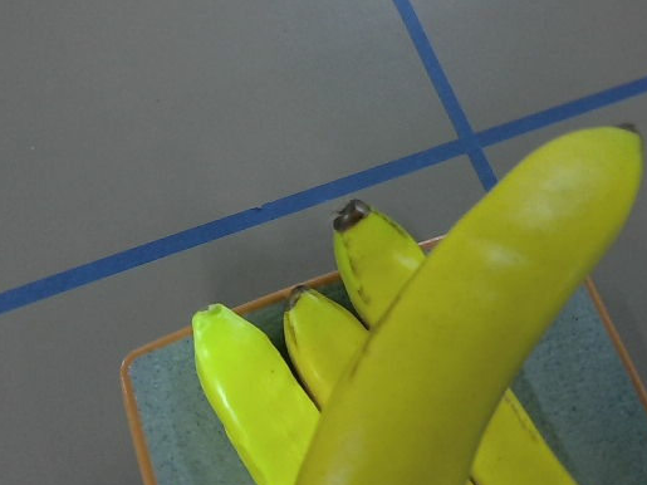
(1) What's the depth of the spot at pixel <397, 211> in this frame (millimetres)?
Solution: 334 mm
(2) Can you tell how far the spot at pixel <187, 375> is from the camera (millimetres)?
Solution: 235 mm
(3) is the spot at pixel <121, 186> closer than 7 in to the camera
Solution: Nope
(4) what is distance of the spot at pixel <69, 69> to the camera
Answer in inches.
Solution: 12.9 in
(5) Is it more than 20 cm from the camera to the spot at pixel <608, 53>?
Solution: Yep
